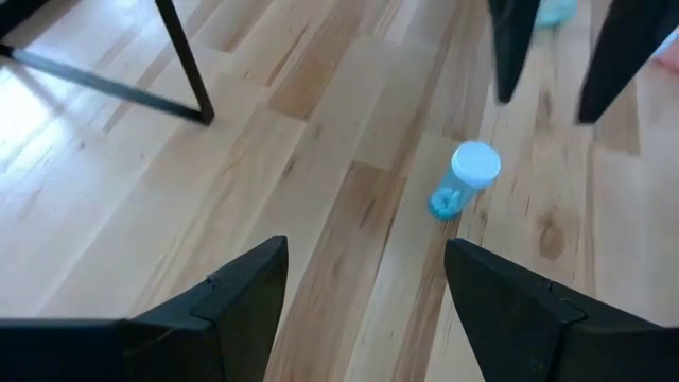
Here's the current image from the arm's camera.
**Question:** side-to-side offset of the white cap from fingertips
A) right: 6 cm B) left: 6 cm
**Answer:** A

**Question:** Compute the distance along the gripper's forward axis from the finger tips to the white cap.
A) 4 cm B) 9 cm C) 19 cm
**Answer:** B

